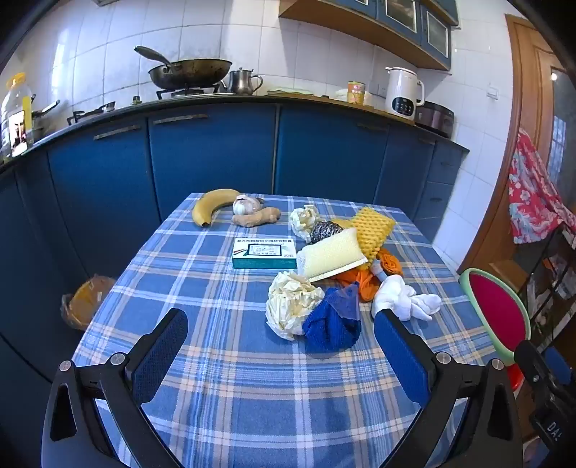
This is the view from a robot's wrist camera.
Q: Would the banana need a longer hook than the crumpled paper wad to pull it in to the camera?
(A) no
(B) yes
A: B
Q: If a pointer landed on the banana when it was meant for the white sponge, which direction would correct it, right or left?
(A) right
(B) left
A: A
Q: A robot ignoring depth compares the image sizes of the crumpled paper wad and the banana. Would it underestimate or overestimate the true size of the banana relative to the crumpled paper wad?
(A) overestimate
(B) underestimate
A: B
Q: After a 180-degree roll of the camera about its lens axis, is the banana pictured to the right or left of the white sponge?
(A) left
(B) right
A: B
